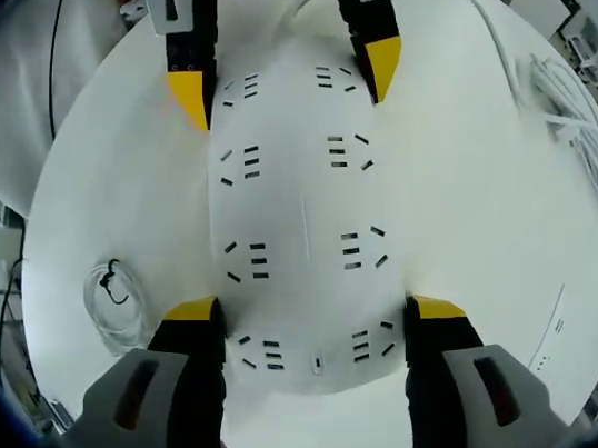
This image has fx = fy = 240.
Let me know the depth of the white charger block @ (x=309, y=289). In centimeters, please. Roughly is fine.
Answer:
~9cm.
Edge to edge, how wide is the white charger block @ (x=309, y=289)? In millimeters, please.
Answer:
~83mm.
